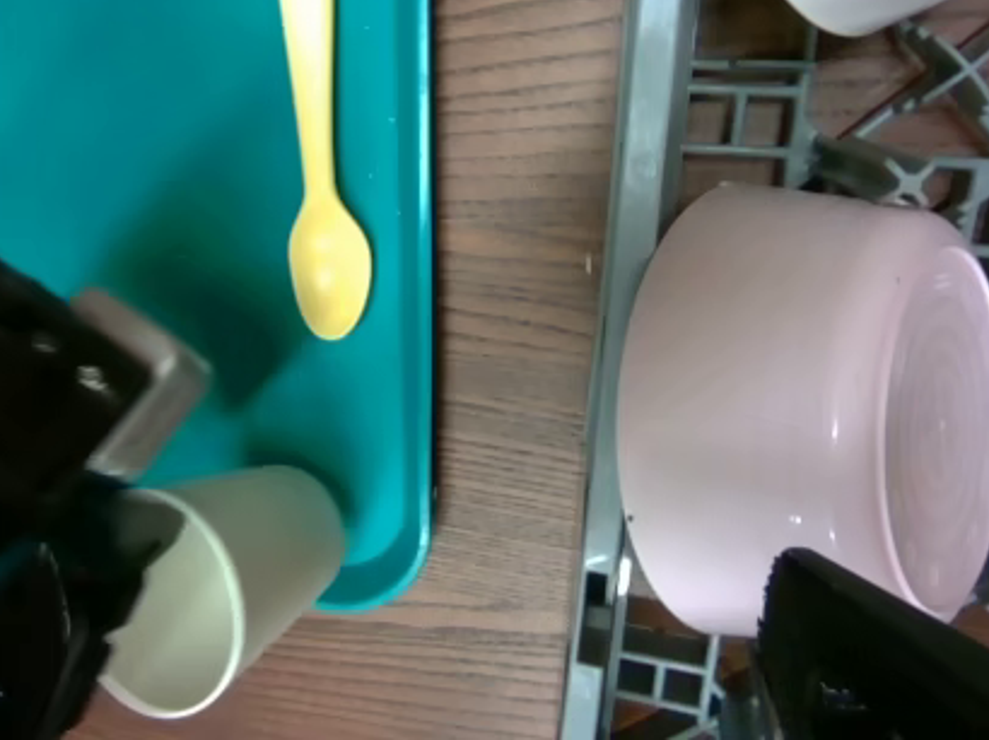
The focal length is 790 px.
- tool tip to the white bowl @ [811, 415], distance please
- Approximately 3.8 inches
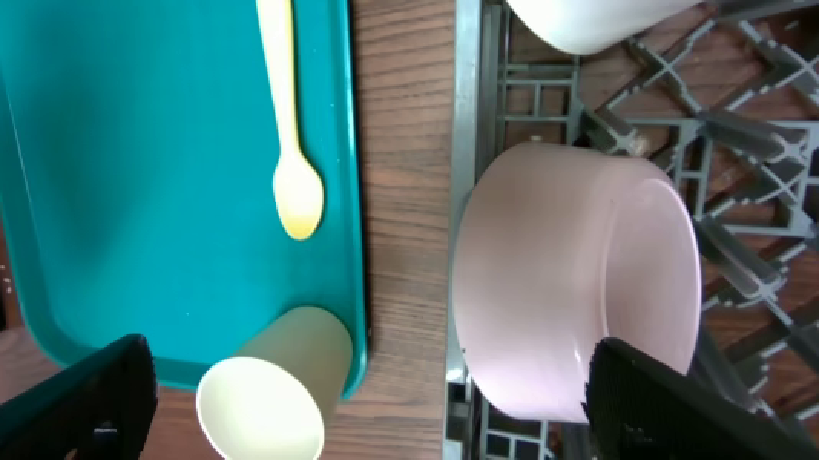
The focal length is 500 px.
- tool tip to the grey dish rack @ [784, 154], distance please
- Approximately 6.4 inches
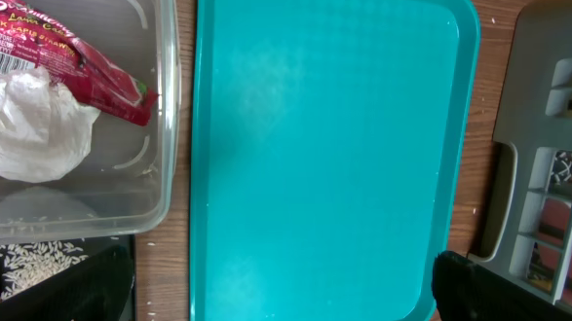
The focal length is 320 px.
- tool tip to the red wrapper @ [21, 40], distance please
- Approximately 10.1 inches
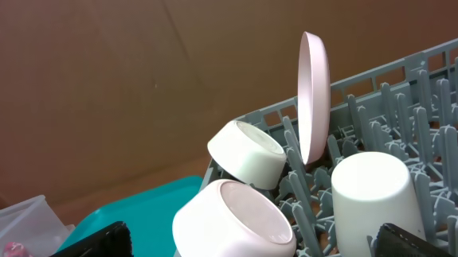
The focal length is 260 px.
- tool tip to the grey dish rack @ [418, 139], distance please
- Approximately 11.8 inches
